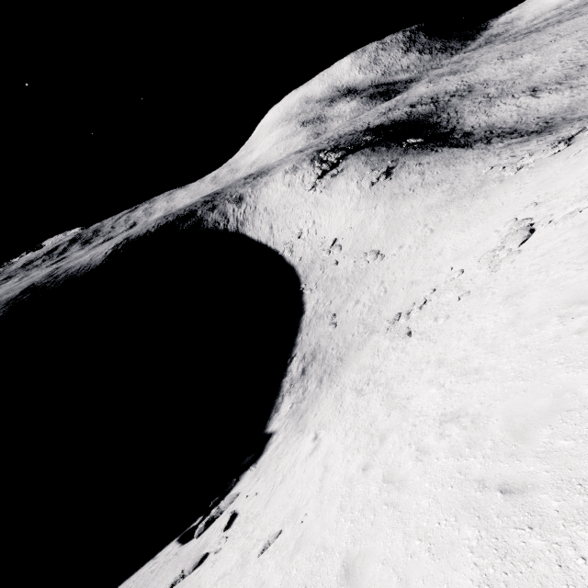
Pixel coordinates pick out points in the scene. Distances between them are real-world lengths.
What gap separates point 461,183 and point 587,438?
1408 inches

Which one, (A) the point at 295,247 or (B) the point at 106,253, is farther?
(B) the point at 106,253

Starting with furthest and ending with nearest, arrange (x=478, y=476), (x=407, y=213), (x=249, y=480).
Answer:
(x=407, y=213), (x=249, y=480), (x=478, y=476)

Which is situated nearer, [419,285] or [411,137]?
[419,285]

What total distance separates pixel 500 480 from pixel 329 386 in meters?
16.7

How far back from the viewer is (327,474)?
37.2 ft

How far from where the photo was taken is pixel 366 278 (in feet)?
112

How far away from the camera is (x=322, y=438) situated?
1515 centimetres

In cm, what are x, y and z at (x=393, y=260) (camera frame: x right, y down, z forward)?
(1092, -367, 3222)

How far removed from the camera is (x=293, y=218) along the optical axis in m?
56.4

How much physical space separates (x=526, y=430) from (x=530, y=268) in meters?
8.65

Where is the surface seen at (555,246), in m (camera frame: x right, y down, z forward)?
(9.79, -1.77, 11.02)

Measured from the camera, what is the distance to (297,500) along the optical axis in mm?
11328

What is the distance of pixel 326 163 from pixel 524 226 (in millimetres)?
48258

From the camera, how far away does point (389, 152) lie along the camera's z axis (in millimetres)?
51562

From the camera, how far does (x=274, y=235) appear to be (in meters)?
57.6

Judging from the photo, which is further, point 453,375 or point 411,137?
point 411,137

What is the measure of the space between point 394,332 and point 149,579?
1816 cm

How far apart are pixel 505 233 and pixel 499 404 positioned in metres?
15.3

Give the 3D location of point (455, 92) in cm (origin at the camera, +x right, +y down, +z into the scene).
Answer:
(3959, -4952, 7219)

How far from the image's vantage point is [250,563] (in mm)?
9500

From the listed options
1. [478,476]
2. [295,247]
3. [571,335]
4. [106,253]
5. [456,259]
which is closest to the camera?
[478,476]

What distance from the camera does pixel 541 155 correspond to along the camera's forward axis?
2430 centimetres
